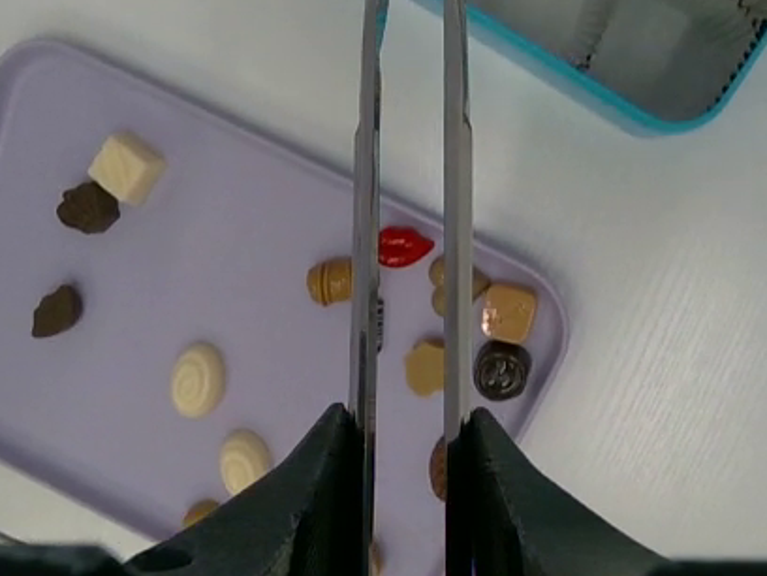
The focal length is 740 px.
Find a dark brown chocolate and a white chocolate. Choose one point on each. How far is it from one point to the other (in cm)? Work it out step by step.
Dark brown chocolate: pixel (59, 311), depth: about 36.9 cm
White chocolate: pixel (198, 383), depth: about 36.6 cm
Gap in the image plane: about 8.0 cm
Depth gap = 36.9 - 36.6 = 0.3 cm
Straight-line distance = sqrt(gap in the image plane^2 + depth gap^2) = sqrt(8.0^2 + 0.3^2) = 8.0 cm
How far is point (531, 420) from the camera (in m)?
0.350
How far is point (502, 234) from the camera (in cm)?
34.2
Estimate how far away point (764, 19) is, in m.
0.281
